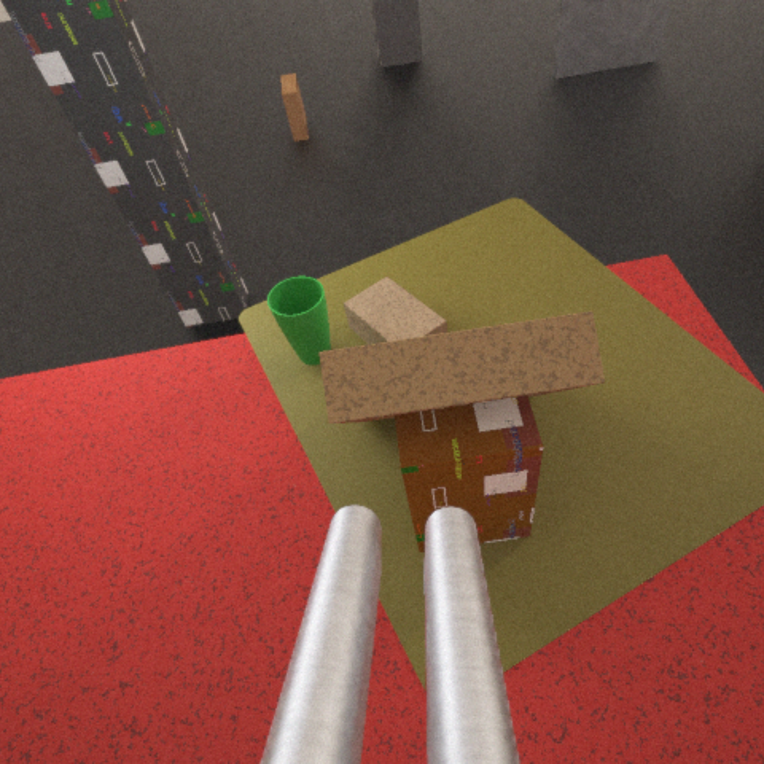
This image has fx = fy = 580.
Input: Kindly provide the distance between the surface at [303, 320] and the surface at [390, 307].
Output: Around 9.2 cm.
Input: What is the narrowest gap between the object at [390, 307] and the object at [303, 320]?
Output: Around 2.4 cm.
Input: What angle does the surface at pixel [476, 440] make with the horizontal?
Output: Around 0 deg.
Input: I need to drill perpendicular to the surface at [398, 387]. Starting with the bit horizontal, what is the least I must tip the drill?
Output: Around 54 deg.
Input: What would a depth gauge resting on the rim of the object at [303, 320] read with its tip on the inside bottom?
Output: Around 7.5 cm.
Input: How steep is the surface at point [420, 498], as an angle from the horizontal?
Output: Around 90 deg.
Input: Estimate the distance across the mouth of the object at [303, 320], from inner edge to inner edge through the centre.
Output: Around 4.9 cm.
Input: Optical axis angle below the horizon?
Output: Around 50 deg.
